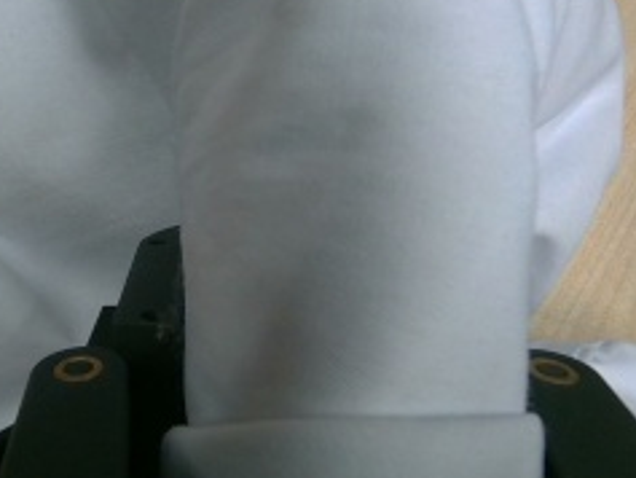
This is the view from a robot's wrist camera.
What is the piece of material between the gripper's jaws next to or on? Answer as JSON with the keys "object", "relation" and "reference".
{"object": "white fabric", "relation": "between", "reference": "black gripper jaws"}
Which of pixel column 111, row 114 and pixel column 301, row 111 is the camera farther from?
pixel column 111, row 114
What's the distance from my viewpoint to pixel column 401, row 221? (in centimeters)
6
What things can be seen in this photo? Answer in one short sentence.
White fabric, a black gripper and a light wooden surface are in view.
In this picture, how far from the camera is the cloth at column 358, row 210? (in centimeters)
6
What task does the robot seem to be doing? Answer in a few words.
Handling or folding a white garment
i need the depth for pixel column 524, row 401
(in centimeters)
7
